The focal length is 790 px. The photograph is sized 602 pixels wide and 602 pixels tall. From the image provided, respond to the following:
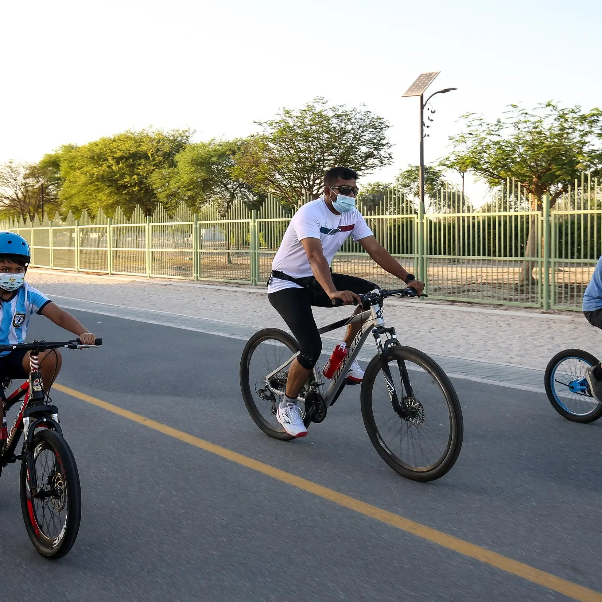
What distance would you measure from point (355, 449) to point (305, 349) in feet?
2.71

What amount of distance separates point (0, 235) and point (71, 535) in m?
1.53

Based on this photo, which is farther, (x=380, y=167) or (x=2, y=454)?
(x=380, y=167)

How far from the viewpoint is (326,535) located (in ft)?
12.8

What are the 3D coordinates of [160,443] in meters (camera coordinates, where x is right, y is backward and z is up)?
(-1.02, -5.72, -1.03)

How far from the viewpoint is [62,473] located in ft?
11.4

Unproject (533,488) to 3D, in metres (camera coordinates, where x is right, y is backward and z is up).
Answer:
(1.37, -4.64, -1.10)

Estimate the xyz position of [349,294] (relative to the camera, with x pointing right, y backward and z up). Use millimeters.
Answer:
(289, -4758, 37)

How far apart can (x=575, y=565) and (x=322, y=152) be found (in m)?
30.4

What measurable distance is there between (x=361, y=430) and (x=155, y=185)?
44.2 metres

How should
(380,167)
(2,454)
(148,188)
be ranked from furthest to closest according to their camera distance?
(148,188)
(380,167)
(2,454)

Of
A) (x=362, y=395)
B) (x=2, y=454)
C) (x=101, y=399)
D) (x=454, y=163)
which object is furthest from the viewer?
(x=454, y=163)

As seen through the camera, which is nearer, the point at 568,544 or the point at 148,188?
the point at 568,544

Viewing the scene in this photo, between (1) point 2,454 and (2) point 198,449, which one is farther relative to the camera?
(2) point 198,449

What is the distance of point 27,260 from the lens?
411 centimetres

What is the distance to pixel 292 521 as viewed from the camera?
412 centimetres

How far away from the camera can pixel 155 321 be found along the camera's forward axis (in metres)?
14.1

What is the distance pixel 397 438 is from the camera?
16.0ft

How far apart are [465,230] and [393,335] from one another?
12.2 meters

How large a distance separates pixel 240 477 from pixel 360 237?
6.17 ft

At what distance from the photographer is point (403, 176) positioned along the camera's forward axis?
2377 inches

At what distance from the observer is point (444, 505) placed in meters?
4.33

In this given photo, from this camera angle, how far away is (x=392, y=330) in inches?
191
